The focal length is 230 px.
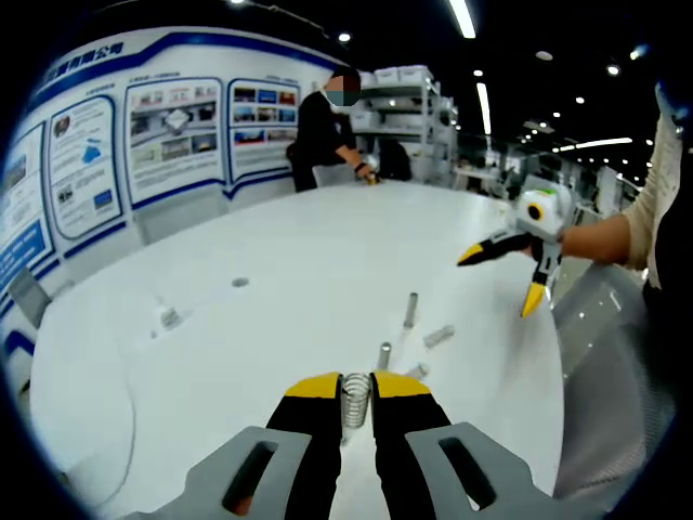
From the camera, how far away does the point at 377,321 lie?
344 mm

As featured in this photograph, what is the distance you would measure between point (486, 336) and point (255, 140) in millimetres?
2435

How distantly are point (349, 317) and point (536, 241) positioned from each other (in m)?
0.32

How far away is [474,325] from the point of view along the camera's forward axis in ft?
1.06

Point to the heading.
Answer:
(102, 50)

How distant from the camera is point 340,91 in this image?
1.17m

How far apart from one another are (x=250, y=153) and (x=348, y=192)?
1.40 m

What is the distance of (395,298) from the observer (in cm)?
39.4

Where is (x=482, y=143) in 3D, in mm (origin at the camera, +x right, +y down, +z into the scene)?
(3311, -3052, 4485)

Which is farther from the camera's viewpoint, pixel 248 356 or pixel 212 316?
pixel 212 316

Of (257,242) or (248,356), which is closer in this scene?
(248,356)

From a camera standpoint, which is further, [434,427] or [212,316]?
[212,316]

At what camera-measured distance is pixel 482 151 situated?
15.029ft

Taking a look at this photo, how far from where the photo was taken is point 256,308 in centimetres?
36.3

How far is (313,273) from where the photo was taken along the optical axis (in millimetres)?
468

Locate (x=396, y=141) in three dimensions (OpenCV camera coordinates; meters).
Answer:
(0.486, -1.295, 2.124)

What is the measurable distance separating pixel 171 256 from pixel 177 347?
16.46 inches

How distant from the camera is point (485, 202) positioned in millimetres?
1252
